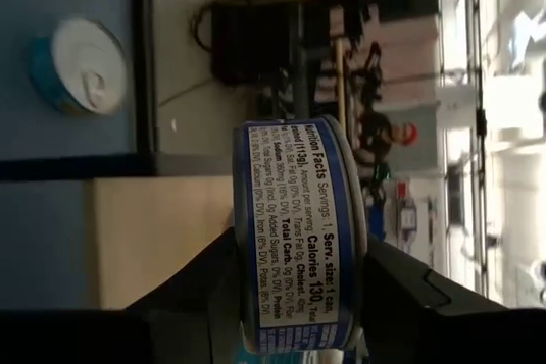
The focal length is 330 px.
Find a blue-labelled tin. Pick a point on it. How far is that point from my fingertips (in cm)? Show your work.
Where the fingertips would meet: pixel (291, 239), depth ≈ 10.9 cm
Blue-labelled tin: pixel (298, 200), depth ≈ 8.7 cm
Ahead = object depth − fingertip depth = 8.7 − 10.9 = -2.2 cm
Right of the fingertips ≈ 0.0 cm
Down from the fingertips ≈ -1.4 cm
Distance = √(ahead² + right² + down²) = √((-2.2)² + 0.0² + (-1.4)²) = 2.6 cm
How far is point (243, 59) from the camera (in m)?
2.170
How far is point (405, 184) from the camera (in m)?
3.293
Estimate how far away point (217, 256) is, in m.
0.081
